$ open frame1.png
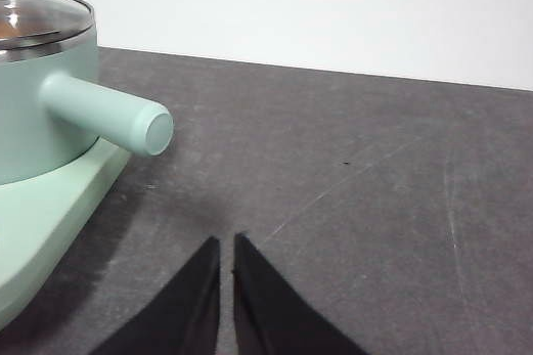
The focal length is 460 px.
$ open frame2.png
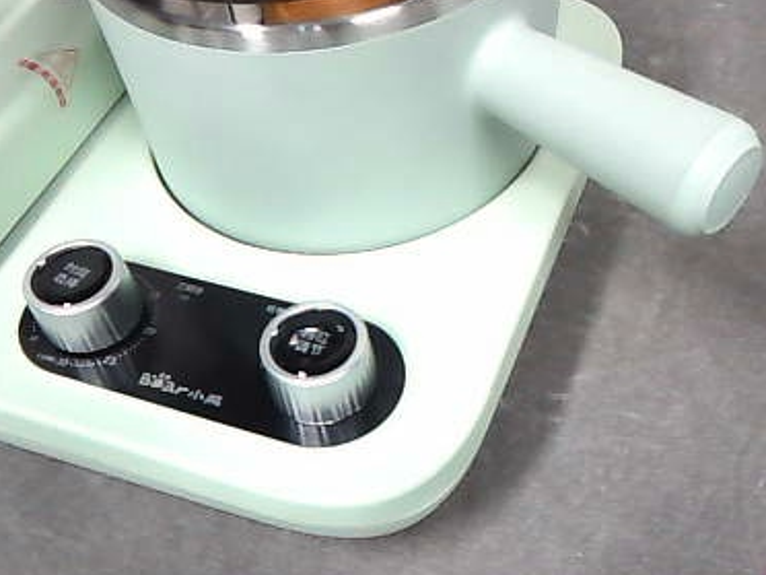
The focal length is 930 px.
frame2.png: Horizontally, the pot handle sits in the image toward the right.
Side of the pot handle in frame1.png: left.
